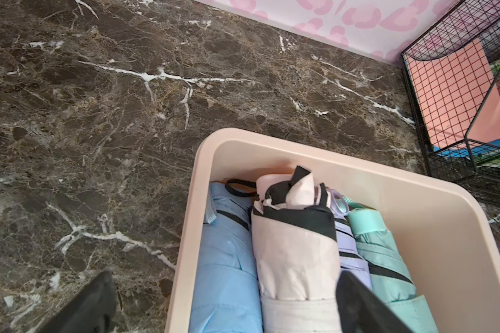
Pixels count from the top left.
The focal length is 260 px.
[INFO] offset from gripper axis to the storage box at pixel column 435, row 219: Right: 239 millimeters, then down: 122 millimeters.
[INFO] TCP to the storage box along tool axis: 160 millimeters.
